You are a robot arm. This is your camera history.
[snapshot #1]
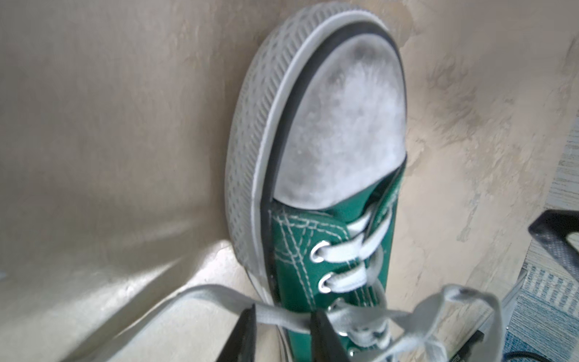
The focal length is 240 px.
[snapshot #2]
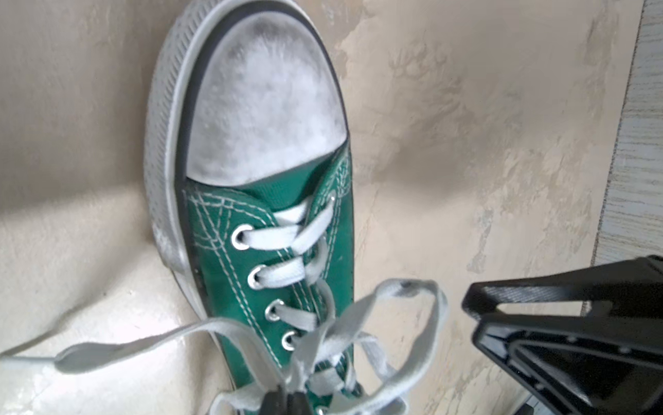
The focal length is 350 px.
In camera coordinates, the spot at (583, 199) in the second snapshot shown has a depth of 46.9 cm.
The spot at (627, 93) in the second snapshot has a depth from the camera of 52.9 cm.
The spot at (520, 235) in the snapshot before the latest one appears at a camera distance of 42.0 cm.
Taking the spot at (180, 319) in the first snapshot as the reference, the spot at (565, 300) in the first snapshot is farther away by 39.8 cm.
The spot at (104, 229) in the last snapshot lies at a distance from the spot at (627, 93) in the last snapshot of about 64.8 cm.
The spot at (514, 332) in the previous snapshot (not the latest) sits 60.2 cm from the camera.
